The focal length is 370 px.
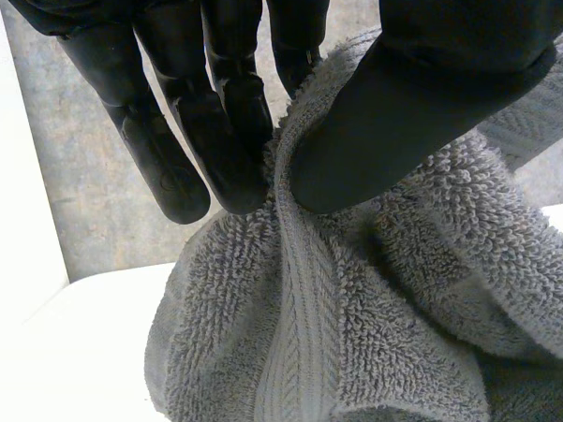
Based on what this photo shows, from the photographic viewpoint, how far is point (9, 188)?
0.530 m

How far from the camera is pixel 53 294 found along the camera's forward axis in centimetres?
58.2

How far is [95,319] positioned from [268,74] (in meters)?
0.463

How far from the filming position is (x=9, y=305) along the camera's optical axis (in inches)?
19.58

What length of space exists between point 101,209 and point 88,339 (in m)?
0.256

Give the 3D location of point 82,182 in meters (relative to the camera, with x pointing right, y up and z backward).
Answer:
(-0.334, 0.047, -0.620)

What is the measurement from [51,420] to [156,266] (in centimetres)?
33.5

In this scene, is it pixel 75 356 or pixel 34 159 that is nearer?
pixel 75 356

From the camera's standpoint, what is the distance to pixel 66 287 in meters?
0.608

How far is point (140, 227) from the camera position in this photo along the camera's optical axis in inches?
25.48

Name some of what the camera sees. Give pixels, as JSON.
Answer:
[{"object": "towel", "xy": [359, 317]}]

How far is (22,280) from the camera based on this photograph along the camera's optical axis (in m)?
0.525

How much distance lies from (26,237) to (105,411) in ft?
1.122

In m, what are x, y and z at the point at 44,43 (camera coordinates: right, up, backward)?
(-0.369, 0.261, -0.575)

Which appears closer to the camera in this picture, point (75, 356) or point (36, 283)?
point (75, 356)

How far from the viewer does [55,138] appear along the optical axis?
0.602 meters

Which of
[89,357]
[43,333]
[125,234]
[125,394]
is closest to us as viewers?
[125,394]

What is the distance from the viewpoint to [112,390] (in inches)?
14.00
